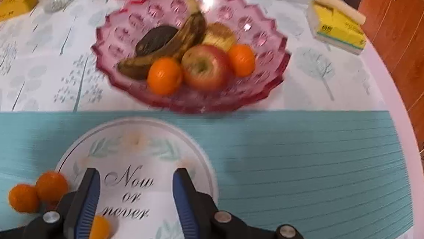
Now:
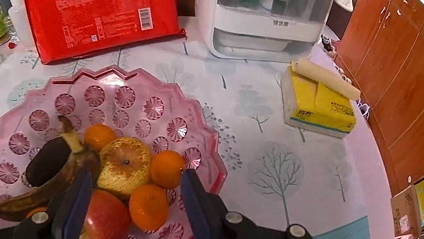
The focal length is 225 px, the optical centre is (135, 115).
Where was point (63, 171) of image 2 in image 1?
[178, 34]
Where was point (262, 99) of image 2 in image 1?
[295, 22]
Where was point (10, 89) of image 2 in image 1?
[89, 16]
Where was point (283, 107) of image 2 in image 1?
[310, 29]
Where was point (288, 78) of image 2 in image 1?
[311, 9]
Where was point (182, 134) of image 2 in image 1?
[247, 28]
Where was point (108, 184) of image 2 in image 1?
[212, 43]
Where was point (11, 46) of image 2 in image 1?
out of view
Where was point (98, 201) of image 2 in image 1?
[212, 46]
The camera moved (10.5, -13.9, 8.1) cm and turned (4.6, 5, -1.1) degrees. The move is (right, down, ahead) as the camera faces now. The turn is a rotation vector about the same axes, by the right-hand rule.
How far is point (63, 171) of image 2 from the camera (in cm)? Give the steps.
Same point in image 1: (178, 34)
Lens distortion: too large to triangulate
Estimated depth ≈ 21.2 cm
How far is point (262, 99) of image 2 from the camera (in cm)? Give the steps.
Same point in image 1: (295, 22)
Lens distortion: too large to triangulate
Estimated depth ≈ 33.7 cm
